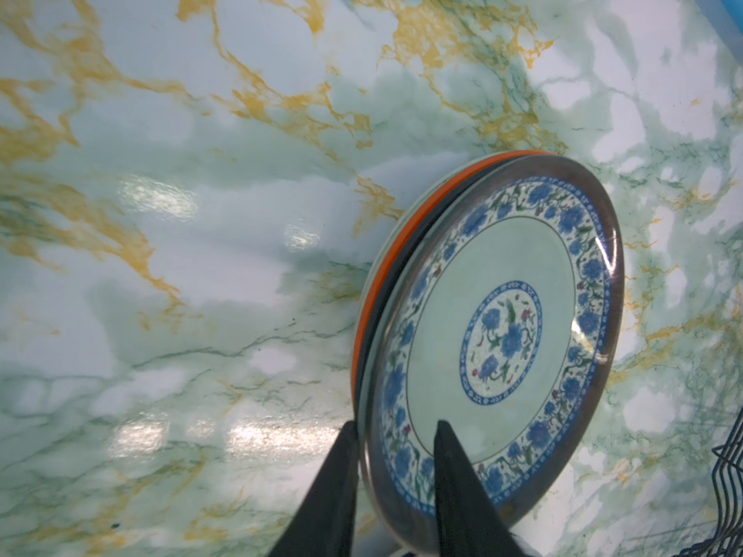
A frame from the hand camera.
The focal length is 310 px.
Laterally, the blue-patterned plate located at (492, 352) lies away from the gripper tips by 5 centimeters right.
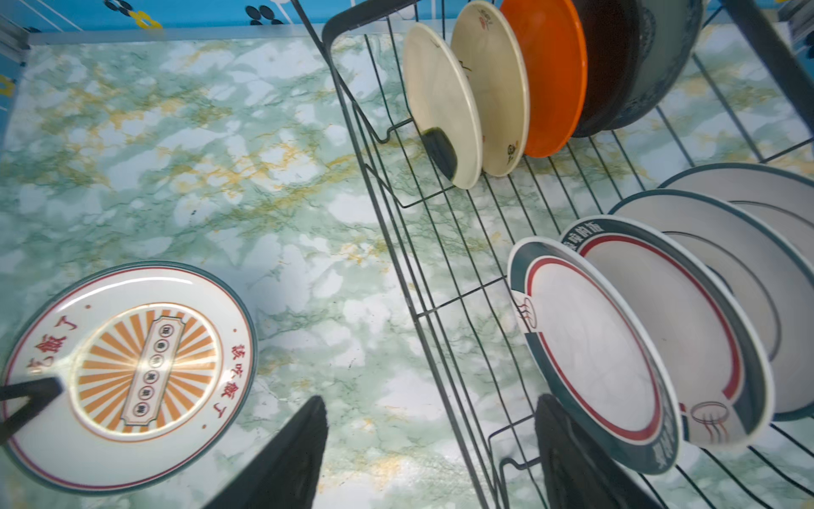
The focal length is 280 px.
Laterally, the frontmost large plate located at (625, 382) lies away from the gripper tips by 15 centimeters right.
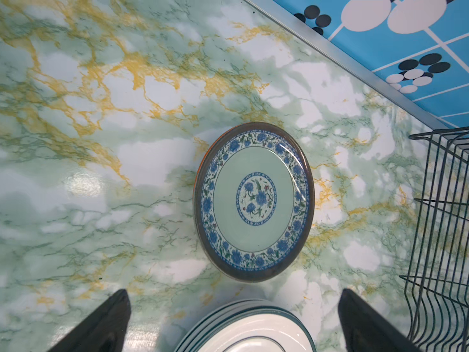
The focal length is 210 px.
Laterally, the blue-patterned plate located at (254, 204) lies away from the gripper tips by 3 centimeters right.
